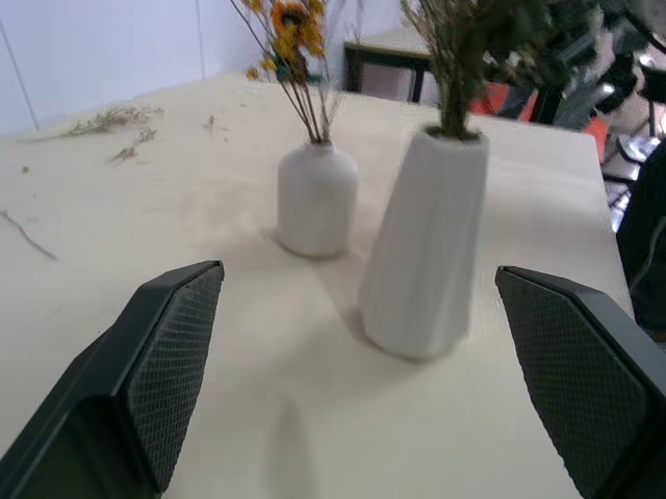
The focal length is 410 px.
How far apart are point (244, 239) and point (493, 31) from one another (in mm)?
265

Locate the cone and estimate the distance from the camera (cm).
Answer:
(425, 244), 23.1 cm

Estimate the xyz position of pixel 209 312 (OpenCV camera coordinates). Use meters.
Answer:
(-0.028, 0.014, 0.094)

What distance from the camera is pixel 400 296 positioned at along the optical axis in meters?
0.251

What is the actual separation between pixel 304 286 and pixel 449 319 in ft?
0.398

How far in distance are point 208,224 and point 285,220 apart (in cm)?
9.1

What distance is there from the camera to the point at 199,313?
8.6cm

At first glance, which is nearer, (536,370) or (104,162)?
(536,370)

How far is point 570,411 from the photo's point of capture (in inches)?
2.83

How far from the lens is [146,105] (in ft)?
2.292

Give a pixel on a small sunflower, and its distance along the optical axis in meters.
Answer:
[292,22], 0.254 meters

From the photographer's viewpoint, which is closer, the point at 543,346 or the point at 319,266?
the point at 543,346

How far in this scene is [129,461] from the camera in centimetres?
6.3

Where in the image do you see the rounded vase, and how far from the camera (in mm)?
(317,197), 323 mm

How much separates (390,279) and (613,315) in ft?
0.606

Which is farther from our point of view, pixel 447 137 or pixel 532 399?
pixel 447 137

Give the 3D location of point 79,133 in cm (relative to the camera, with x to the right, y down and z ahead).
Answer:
(-36.5, -17.1, 58.3)

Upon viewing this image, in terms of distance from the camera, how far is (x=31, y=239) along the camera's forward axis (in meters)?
0.359

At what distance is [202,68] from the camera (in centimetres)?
79.3

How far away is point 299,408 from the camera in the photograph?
0.774ft
